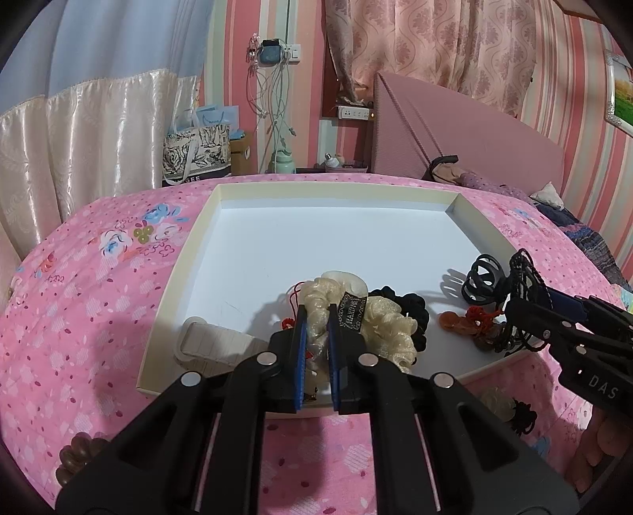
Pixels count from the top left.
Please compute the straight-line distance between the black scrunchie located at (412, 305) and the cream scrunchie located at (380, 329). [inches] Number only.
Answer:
1.8
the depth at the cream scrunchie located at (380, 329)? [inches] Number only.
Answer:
4.7
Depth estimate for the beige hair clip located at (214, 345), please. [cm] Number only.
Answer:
10.9
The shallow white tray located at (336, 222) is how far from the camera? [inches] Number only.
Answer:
10.5
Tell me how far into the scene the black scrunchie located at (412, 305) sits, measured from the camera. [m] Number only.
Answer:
0.153
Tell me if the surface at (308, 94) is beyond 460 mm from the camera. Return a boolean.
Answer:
true
